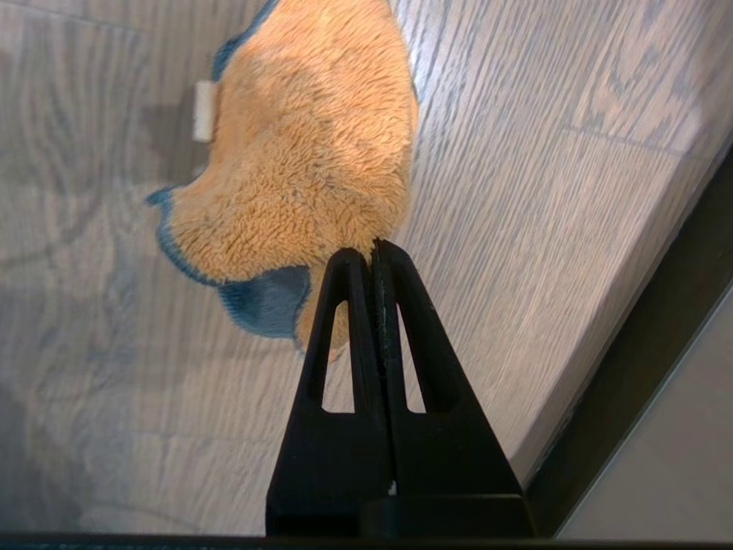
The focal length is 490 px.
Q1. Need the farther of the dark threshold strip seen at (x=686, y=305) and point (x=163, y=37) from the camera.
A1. the dark threshold strip seen at (x=686, y=305)

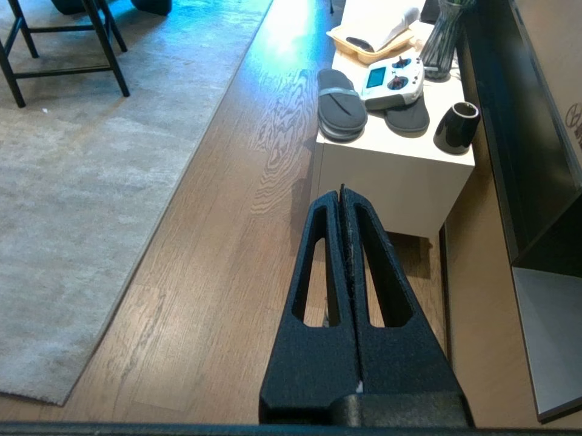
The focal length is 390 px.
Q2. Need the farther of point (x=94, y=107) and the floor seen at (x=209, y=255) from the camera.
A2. point (x=94, y=107)

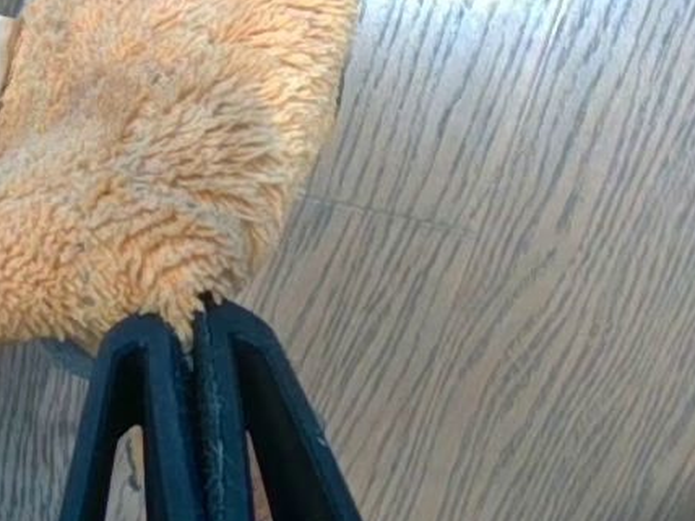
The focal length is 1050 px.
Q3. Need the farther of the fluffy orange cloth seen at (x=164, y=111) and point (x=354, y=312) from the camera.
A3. point (x=354, y=312)

